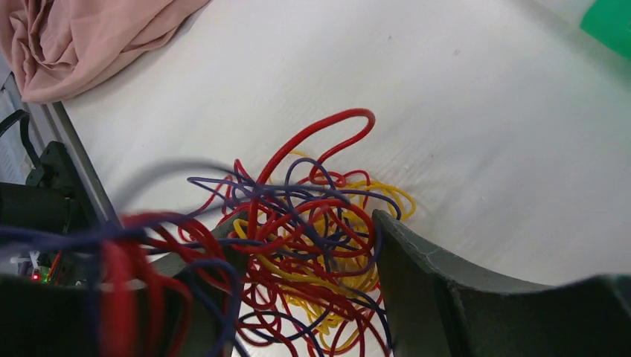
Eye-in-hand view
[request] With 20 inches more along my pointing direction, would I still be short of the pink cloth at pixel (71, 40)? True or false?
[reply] False.
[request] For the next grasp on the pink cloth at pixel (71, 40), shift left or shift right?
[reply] Left.
